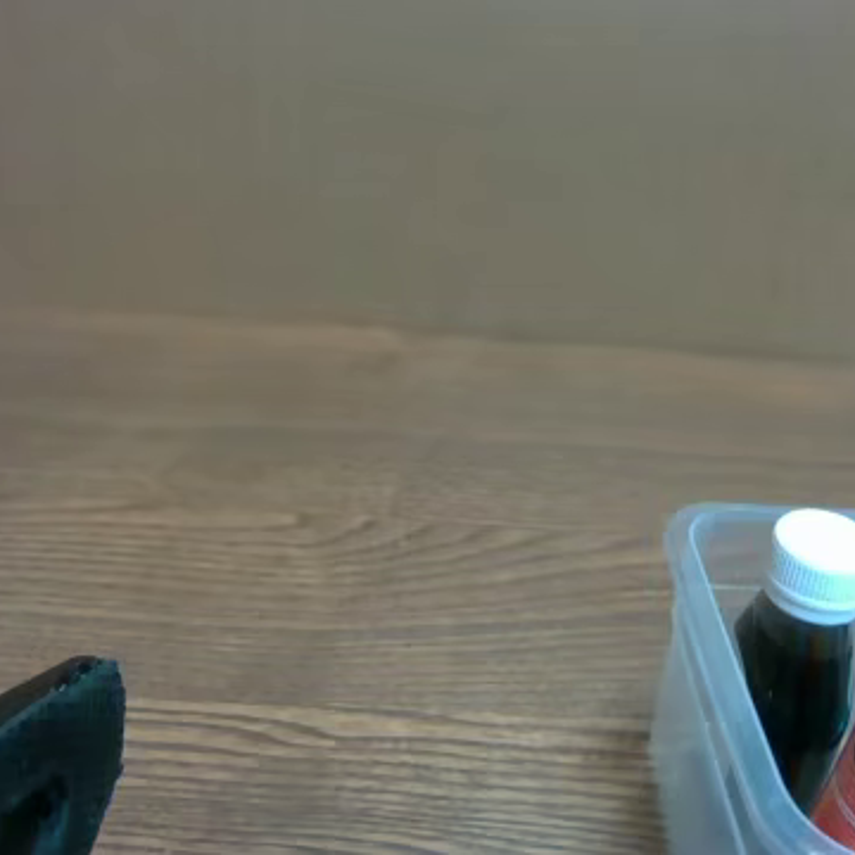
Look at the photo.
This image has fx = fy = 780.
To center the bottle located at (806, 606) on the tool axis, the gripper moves 9 centimeters right and 7 centimeters down.
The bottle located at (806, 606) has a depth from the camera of 22 centimeters.
